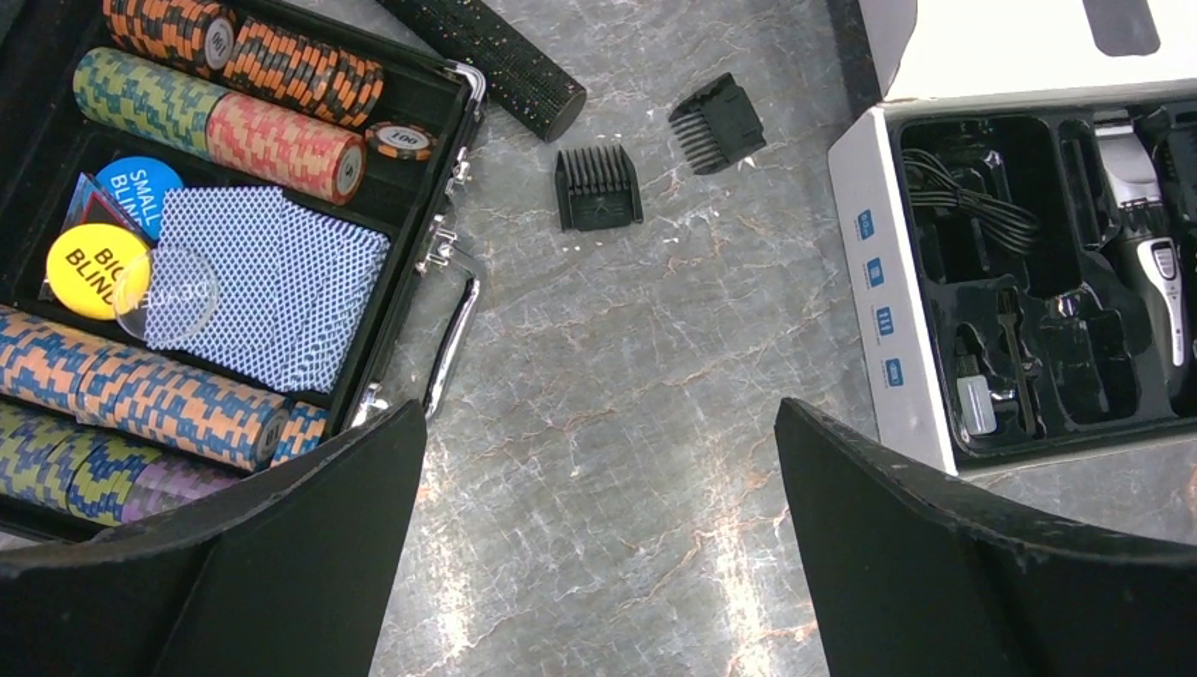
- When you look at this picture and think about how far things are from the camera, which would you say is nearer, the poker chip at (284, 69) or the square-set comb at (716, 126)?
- The poker chip is closer.
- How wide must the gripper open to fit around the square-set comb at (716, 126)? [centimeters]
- I'd put it at 4.8cm.
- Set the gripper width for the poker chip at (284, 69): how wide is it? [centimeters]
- I'd put it at 3.8cm.
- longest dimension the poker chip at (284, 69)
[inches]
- I'd guess 3.0in.
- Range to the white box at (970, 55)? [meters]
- 0.343m from the camera.
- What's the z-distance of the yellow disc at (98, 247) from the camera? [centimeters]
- 31.3cm.
